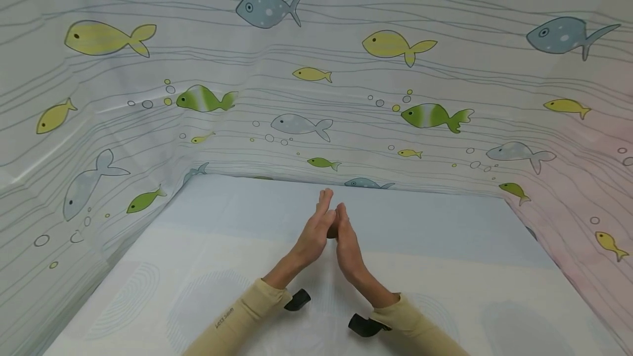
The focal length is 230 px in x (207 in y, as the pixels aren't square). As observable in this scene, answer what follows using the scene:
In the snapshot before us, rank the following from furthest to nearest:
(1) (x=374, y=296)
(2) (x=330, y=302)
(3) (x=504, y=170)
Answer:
(3) (x=504, y=170) → (2) (x=330, y=302) → (1) (x=374, y=296)

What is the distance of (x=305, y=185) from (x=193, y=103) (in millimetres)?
403

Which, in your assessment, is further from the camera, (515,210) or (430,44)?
(515,210)

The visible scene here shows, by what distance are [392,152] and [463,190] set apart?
1.015 ft

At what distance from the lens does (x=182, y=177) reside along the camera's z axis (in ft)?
2.163

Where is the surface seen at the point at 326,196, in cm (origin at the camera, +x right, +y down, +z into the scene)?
(1.1, 4.1, 45.8)

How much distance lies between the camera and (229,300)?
445 mm

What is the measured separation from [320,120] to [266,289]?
0.454 metres

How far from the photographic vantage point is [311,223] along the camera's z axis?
0.405 meters

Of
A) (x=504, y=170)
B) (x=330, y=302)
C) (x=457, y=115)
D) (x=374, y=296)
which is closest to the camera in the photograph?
(x=374, y=296)

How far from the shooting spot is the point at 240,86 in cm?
55.8

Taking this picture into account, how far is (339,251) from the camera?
0.384 meters

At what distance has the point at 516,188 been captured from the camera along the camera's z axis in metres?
0.700

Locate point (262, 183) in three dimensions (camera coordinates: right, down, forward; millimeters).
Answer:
(-192, 19, 758)

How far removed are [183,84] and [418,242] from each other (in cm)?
163.1

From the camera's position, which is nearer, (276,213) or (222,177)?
(276,213)

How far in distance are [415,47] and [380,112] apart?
0.165m

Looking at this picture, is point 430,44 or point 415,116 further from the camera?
point 415,116

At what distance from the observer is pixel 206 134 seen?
2.073 feet

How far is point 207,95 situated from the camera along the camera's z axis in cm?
56.5

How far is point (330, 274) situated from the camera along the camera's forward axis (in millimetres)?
496

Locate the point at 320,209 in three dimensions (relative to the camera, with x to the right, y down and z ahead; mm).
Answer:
(-1, 64, 424)

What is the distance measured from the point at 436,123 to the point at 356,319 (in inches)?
20.72
